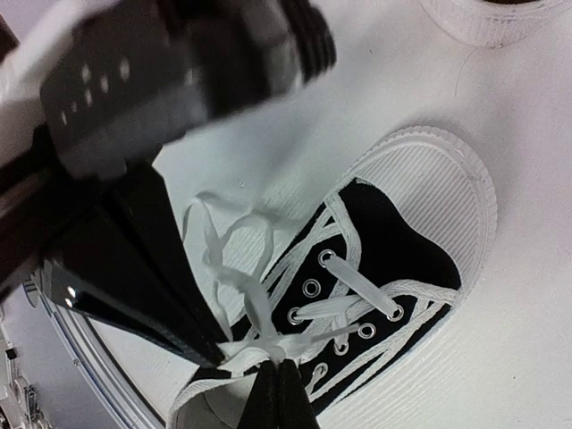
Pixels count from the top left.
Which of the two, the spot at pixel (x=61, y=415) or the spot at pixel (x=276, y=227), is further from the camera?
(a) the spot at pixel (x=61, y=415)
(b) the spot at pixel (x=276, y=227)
a
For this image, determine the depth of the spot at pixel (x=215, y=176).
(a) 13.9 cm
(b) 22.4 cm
b
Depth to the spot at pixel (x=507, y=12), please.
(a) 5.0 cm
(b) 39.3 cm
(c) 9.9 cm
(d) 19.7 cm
c
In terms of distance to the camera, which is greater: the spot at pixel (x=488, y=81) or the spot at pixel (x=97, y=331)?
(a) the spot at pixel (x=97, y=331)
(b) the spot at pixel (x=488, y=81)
a
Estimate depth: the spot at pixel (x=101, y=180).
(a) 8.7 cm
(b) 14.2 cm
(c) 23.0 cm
a
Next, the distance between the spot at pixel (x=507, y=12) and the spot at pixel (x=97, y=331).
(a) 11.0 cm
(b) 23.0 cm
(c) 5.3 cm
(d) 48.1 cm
d
